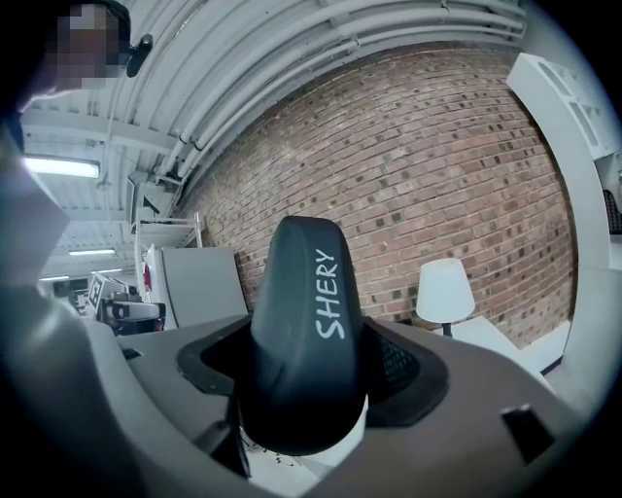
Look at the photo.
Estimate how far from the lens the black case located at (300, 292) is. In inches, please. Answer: 3.0
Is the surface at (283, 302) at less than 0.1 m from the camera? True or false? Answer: True
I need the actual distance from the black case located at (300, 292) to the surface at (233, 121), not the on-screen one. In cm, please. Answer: 153.3
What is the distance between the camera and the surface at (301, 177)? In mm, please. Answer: 848
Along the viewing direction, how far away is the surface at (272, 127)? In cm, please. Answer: 95.6
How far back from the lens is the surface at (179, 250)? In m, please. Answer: 0.701
